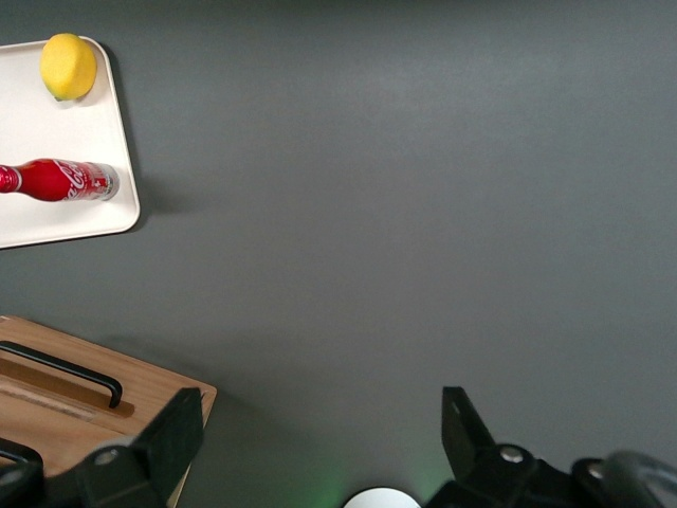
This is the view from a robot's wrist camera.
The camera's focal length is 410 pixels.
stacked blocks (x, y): not found
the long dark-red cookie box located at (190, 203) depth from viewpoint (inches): not in this picture
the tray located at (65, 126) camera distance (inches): 22
